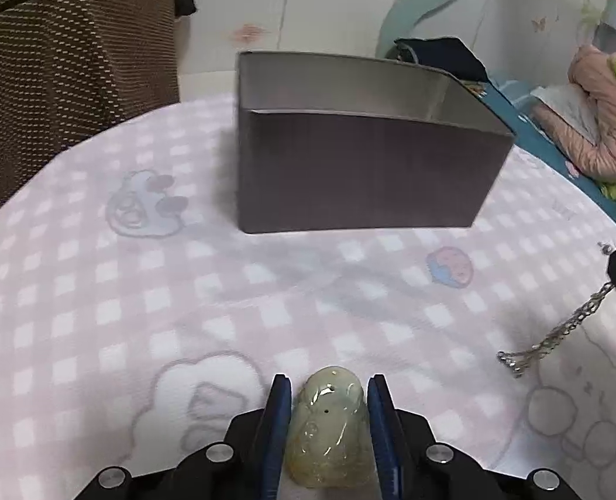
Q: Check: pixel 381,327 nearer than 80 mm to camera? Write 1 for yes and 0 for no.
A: 0
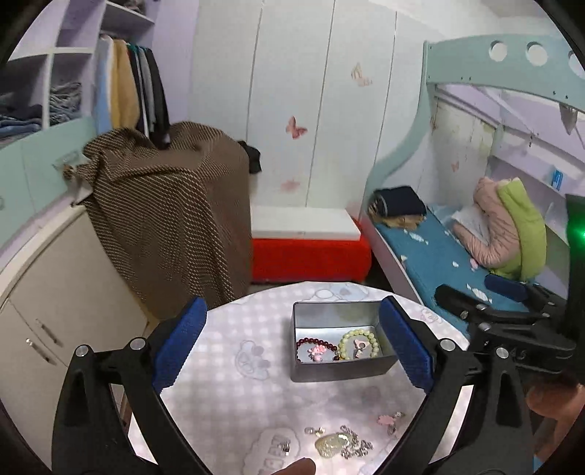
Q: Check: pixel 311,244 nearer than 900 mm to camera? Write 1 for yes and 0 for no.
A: 0
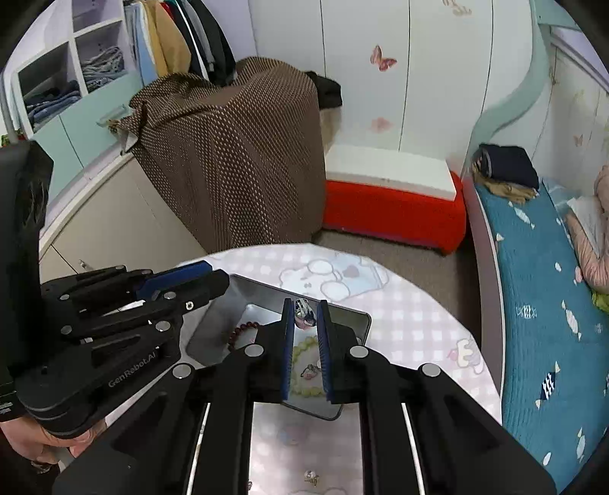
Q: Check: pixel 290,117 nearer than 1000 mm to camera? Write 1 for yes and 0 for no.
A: 1
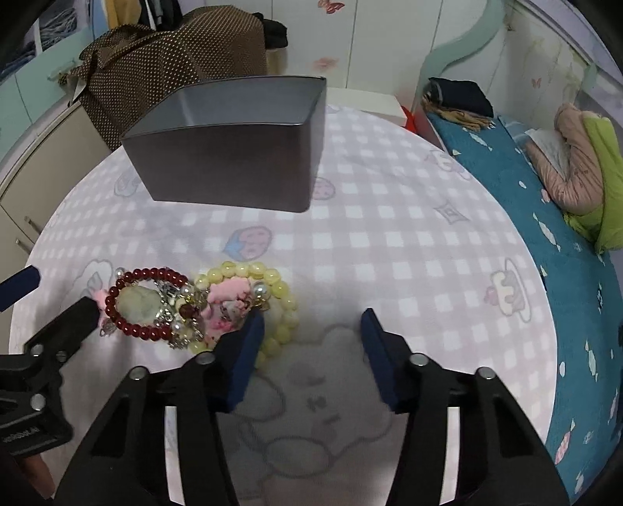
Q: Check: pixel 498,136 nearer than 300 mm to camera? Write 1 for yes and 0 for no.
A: 0
